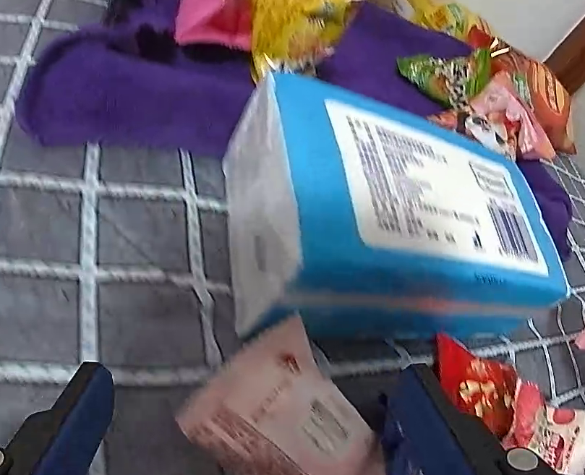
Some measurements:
Is it the pink wrapper at [212, 11] or the pink-and-white packet at [556, 437] that's farther from the camera?
The pink wrapper.
Checking: how far is the blue tissue pack at [393, 213] from the pink-and-white packet at [556, 437]?
Approximately 135mm.
For the yellow packet at [299, 11] and the red packet at [476, 390], which is farther from the camera?
The yellow packet.
Tell me the distance from the viewpoint to the blue tissue pack at [393, 213].
Approximately 146mm.
Distance of the pale pink packet at [285, 444] from the lens?
Approximately 122mm.
how far between the pink wrapper at [212, 11] and the yellow packet at [299, 11]
Approximately 49mm.
